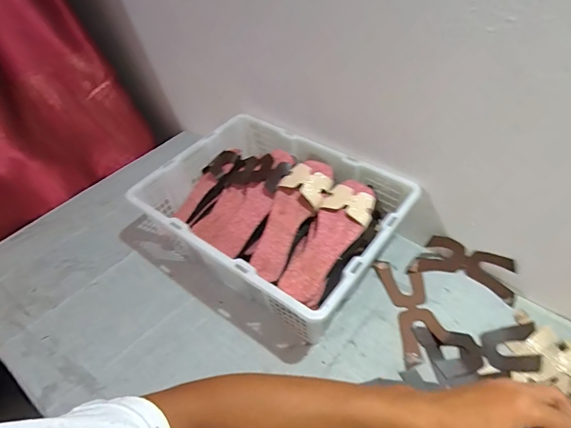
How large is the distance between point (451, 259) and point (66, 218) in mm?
894

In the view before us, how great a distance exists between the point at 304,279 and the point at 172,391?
28.3cm

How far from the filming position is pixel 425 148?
74.4 cm

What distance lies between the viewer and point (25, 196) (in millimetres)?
950

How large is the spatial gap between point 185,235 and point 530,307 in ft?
2.114

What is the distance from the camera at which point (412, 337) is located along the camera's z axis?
0.684m

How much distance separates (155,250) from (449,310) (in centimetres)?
63.5

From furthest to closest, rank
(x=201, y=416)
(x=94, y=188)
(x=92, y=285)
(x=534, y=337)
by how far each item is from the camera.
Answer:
(x=94, y=188), (x=92, y=285), (x=534, y=337), (x=201, y=416)

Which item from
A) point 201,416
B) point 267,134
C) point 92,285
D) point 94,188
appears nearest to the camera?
point 201,416

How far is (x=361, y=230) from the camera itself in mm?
625

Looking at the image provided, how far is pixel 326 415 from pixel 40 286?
0.723 metres

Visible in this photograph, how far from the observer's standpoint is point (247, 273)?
0.608 metres

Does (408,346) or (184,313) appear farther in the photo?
(184,313)

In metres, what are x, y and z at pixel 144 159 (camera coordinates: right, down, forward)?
(-0.387, -0.151, 1.047)

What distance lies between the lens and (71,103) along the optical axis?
3.401 feet

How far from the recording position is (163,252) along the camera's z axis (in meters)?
0.867

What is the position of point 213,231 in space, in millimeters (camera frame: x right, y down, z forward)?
(-147, 37, 778)

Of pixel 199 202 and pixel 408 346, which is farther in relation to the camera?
pixel 199 202

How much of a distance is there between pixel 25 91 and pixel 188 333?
0.715 m

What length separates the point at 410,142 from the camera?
735 millimetres

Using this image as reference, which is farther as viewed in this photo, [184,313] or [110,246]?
[110,246]

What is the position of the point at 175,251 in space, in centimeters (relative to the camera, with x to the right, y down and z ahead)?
(-25.0, 8.5, 86.6)

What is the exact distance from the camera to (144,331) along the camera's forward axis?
721mm
